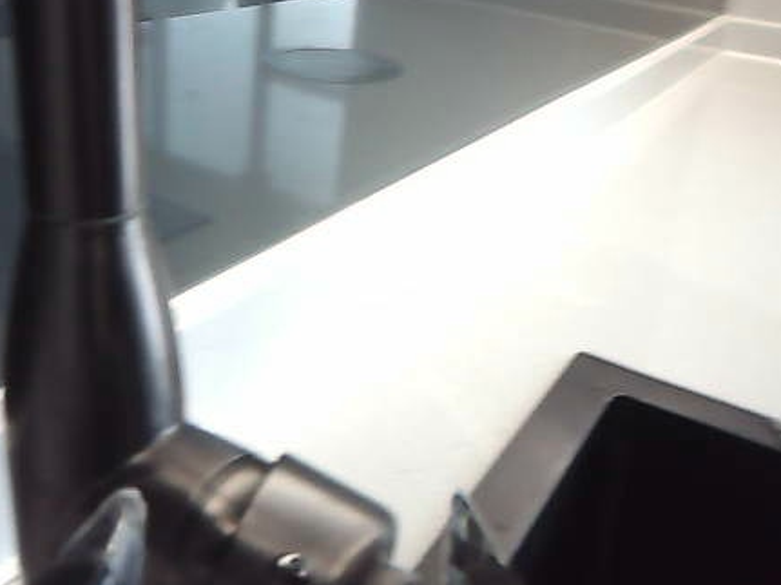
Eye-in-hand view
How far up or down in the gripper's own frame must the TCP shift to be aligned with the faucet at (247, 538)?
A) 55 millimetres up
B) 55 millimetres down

B) 55 millimetres down

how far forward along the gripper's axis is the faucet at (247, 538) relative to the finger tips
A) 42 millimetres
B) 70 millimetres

A) 42 millimetres

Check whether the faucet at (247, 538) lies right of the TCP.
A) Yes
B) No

B) No

